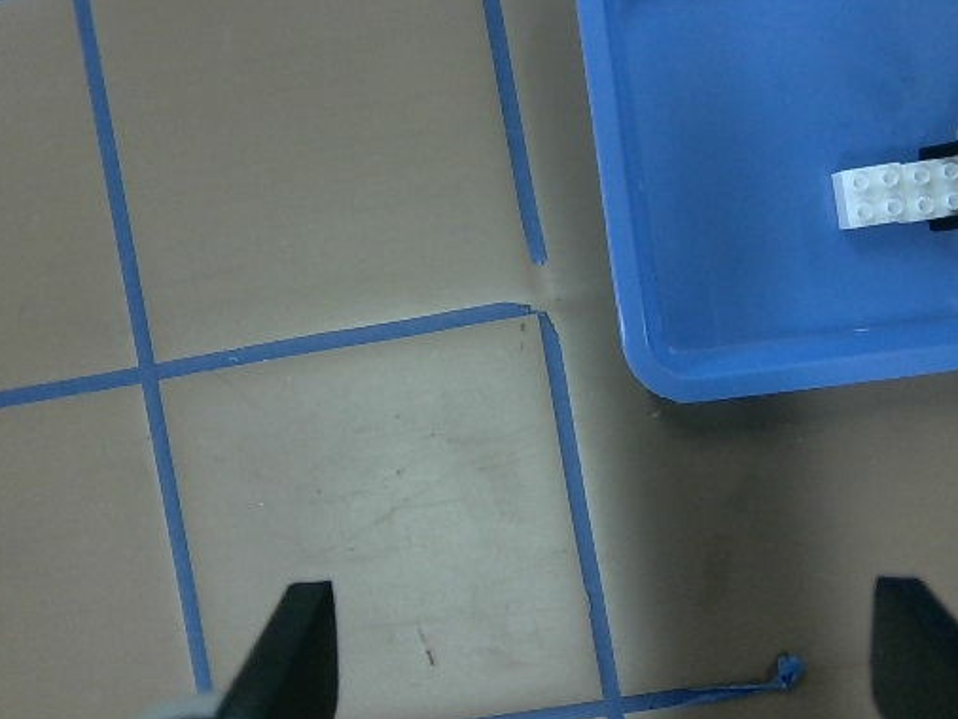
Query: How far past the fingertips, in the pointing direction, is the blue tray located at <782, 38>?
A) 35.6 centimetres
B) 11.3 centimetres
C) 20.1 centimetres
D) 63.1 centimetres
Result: A
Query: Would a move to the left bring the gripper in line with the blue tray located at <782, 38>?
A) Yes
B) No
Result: B
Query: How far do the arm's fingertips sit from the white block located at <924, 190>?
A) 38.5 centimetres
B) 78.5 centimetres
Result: A
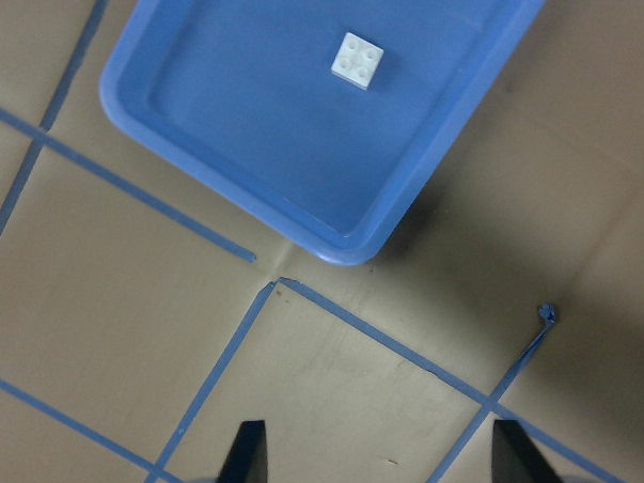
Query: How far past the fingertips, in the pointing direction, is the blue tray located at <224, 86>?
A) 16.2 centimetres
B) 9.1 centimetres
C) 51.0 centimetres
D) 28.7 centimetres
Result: D
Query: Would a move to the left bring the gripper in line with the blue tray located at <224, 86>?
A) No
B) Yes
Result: B
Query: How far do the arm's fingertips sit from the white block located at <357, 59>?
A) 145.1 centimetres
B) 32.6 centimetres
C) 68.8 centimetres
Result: B
